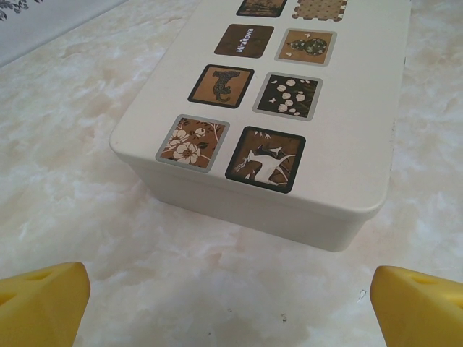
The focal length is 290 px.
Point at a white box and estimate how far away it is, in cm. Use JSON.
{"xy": [322, 200], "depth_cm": 15.0}
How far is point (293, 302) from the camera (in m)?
0.202
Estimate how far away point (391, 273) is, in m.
0.084
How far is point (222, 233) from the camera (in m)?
0.237
